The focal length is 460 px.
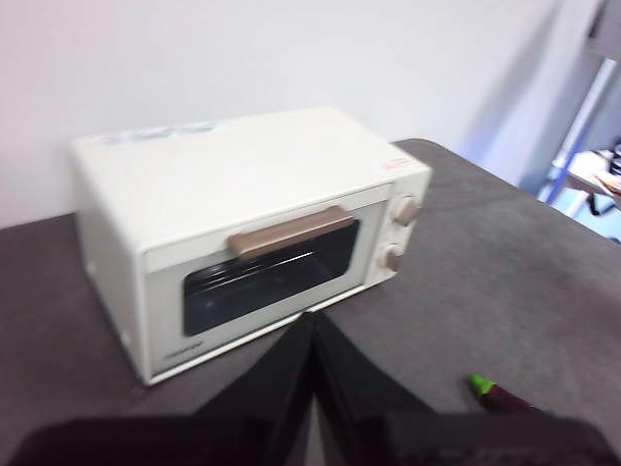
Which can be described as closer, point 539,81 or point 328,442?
point 328,442

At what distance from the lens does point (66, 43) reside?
60.6 centimetres

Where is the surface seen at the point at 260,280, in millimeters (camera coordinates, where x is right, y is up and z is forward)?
(-53, -51, 494)

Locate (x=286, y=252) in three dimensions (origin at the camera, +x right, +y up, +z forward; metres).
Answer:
(-0.026, -0.021, 0.496)

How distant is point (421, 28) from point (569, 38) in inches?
26.89

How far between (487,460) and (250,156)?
1.615 ft

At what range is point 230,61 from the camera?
76.1cm

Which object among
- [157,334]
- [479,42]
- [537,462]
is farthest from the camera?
[479,42]

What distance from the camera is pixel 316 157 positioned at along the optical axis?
543 millimetres

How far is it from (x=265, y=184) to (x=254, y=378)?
39.8 centimetres

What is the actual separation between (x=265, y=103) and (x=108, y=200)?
487 mm

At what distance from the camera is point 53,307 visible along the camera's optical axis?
0.581m

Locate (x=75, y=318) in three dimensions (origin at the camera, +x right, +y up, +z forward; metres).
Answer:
(-0.288, -0.105, 0.572)

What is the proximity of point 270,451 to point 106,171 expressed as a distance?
1.437 ft

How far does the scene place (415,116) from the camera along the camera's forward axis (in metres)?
1.144

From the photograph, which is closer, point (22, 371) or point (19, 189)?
point (22, 371)

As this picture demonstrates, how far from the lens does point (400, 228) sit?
597 millimetres

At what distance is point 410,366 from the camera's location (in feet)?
1.884

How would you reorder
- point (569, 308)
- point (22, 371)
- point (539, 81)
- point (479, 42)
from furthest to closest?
point (539, 81)
point (479, 42)
point (569, 308)
point (22, 371)

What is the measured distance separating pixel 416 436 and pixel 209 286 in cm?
41.3

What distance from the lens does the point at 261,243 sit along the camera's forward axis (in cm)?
41.9

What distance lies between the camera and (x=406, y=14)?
0.937 meters

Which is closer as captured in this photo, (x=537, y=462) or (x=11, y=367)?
(x=537, y=462)
